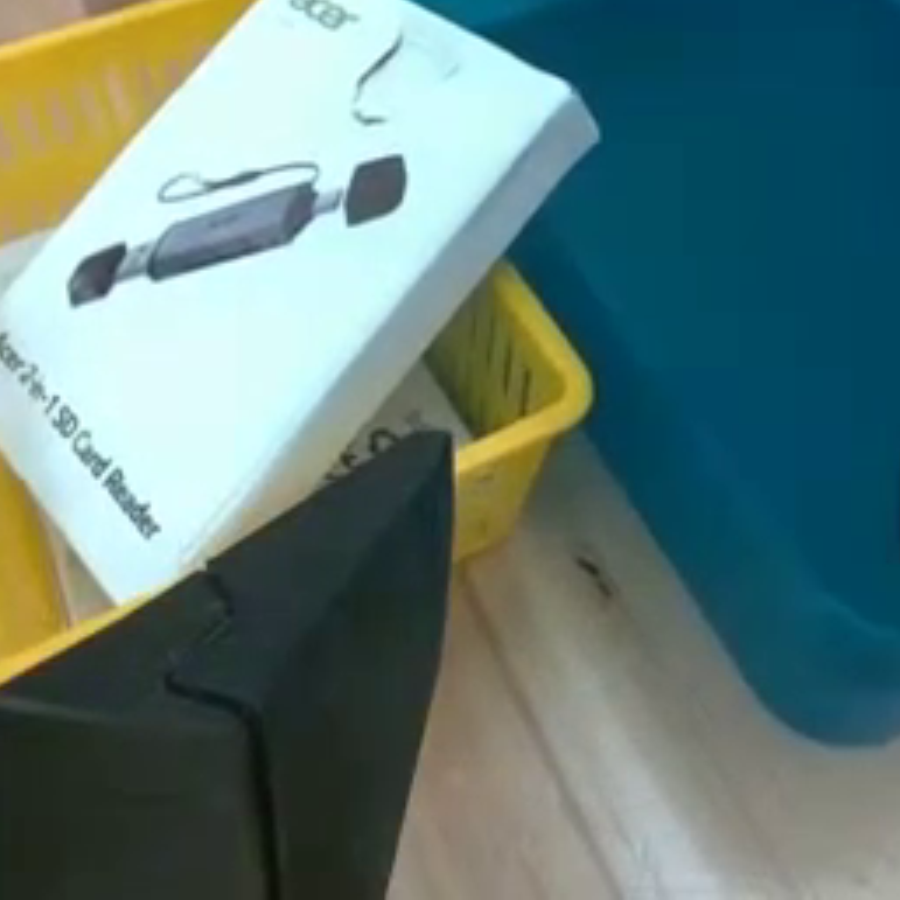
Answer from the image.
Is the white box at (246, 281) too wide for a 0.054 m grip? Return a boolean.
True

Tell me which way the white box at (246, 281) should move sideways to be centred in the frame.
right

